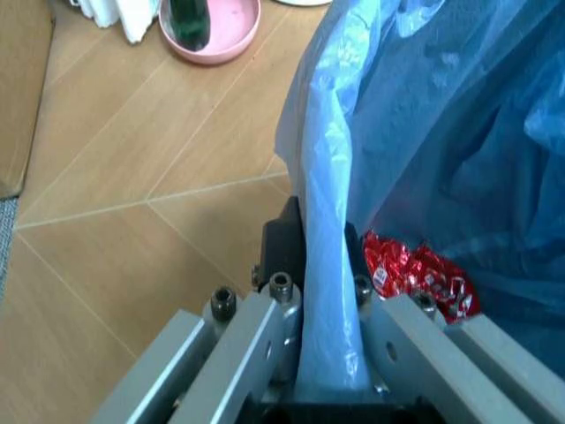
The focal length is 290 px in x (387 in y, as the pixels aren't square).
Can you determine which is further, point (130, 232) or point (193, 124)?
point (193, 124)

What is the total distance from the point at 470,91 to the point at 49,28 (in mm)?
729

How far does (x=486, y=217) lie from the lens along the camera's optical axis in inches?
8.49

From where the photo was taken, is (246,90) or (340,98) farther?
(246,90)

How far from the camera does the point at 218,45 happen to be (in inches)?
23.16

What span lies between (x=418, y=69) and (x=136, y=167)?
1.499ft

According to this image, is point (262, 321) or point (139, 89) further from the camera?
point (139, 89)

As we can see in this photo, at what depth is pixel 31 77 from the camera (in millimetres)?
496

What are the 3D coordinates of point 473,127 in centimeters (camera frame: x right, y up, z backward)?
(12.6, 4.2, -18.6)

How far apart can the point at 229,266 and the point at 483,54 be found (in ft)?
1.188

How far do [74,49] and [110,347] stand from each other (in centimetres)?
45.9

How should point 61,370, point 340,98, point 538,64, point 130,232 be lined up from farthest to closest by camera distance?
1. point 130,232
2. point 61,370
3. point 538,64
4. point 340,98

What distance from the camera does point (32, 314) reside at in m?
0.398

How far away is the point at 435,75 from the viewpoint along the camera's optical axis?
164 mm

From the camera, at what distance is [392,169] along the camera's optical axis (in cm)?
20.2

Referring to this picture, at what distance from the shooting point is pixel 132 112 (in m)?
0.524

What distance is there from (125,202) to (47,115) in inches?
8.42

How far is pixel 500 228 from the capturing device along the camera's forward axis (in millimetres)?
213

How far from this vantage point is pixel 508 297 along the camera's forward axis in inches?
8.42

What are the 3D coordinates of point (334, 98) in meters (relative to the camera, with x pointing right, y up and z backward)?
(0.018, 0.029, -0.096)

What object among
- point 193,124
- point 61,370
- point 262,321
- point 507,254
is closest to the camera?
point 262,321

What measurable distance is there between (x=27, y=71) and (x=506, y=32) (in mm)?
660

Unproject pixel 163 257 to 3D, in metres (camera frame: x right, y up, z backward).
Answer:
(-0.178, -0.050, -0.435)
